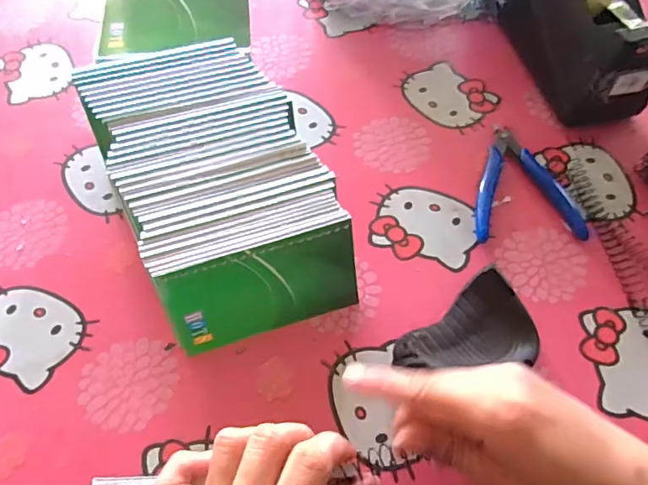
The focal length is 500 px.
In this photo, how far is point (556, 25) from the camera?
1.444 feet

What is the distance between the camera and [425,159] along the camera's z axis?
439 mm

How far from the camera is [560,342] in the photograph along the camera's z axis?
369 mm

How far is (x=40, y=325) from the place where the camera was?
1.178 ft

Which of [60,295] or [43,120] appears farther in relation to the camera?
[43,120]

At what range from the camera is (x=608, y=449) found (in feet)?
0.74

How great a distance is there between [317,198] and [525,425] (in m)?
0.18

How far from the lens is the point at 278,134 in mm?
361

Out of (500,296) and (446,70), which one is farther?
(446,70)

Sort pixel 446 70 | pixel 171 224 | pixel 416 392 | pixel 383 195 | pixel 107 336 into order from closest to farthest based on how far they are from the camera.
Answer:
pixel 416 392 → pixel 171 224 → pixel 107 336 → pixel 383 195 → pixel 446 70

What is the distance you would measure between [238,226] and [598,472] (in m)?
0.23

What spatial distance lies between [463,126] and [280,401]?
291 millimetres

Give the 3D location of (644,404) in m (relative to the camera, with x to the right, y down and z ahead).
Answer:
(0.216, 0.109, 0.351)

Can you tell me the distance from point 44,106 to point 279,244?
0.30 m

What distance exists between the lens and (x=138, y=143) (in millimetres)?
351

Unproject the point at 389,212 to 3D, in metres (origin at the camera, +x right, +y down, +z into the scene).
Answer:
(0.054, -0.025, 0.415)

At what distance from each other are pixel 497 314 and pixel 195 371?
0.22 m

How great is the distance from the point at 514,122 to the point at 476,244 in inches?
5.54

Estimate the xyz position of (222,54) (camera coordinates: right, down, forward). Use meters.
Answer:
(-0.082, -0.152, 0.396)

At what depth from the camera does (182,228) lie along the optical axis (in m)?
0.32

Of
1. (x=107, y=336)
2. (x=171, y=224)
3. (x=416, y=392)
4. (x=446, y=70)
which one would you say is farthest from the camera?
(x=446, y=70)

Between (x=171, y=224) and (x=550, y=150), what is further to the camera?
(x=550, y=150)

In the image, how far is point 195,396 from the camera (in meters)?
0.34
